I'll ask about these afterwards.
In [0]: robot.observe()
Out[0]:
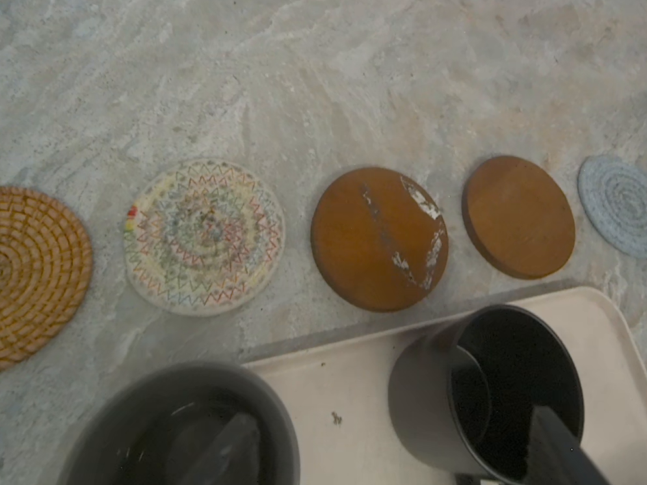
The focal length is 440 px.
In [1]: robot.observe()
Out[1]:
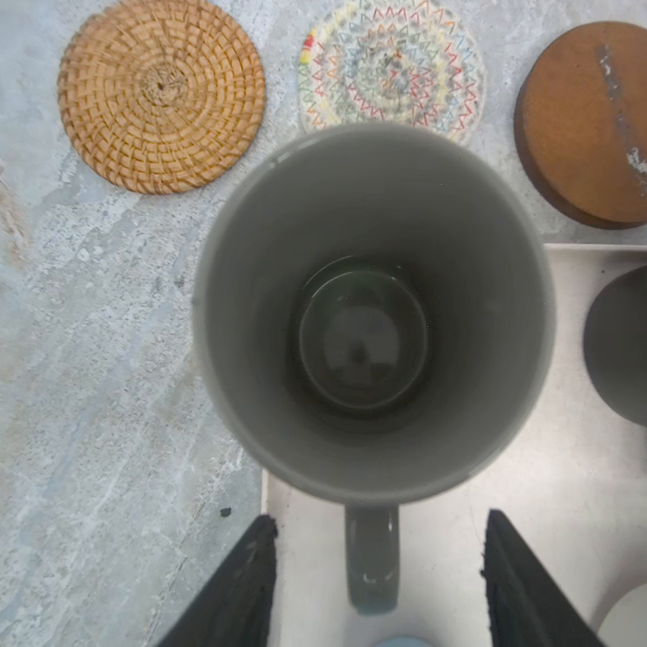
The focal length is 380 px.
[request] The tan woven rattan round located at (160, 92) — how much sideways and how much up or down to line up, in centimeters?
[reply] 11.1 cm left and 9.9 cm up
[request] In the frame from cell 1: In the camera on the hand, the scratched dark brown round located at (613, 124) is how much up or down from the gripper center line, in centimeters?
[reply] 8.4 cm up
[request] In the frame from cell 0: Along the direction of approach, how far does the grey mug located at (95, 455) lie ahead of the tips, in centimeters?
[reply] 4.0 cm
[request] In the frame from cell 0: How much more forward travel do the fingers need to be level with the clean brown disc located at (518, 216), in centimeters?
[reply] 27.1 cm
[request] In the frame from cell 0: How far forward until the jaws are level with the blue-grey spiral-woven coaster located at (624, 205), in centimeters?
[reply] 32.2 cm
